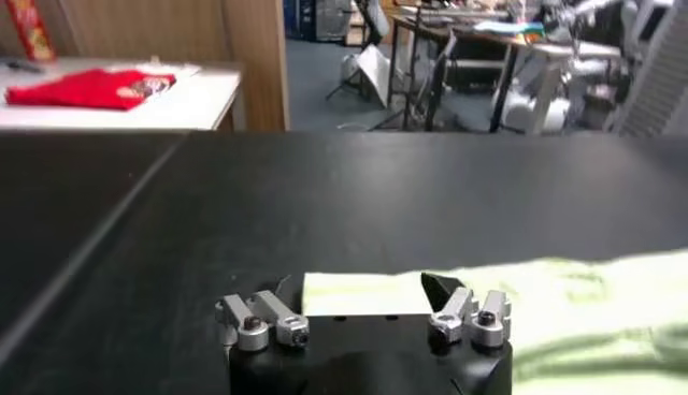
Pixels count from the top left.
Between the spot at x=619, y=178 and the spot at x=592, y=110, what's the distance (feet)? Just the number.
9.8
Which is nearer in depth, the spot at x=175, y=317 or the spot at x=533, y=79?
spot at x=175, y=317
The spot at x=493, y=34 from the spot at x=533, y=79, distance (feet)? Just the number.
4.6
